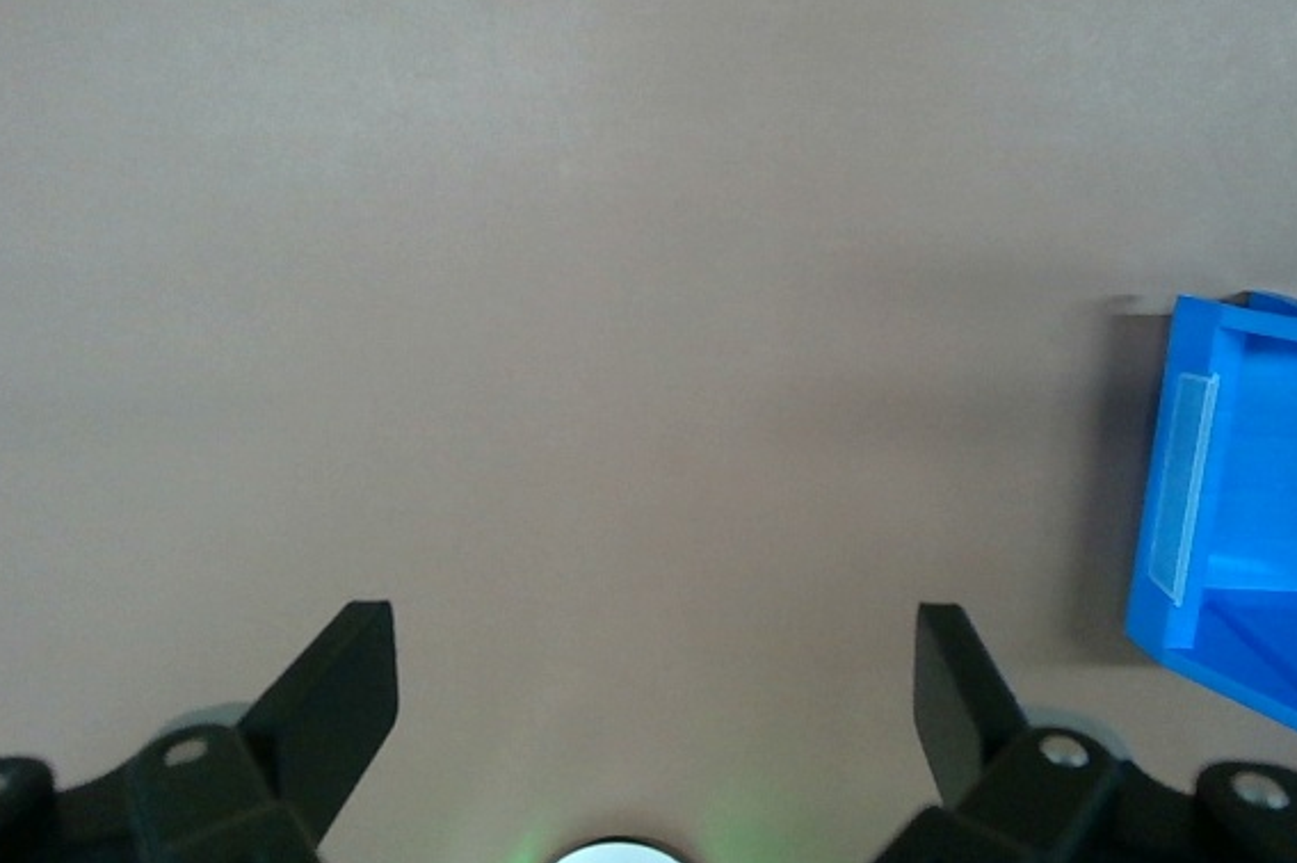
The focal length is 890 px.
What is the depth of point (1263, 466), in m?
0.625
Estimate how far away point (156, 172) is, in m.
0.605
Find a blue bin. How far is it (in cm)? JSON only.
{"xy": [1286, 551], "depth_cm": 63.7}
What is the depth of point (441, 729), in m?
0.681
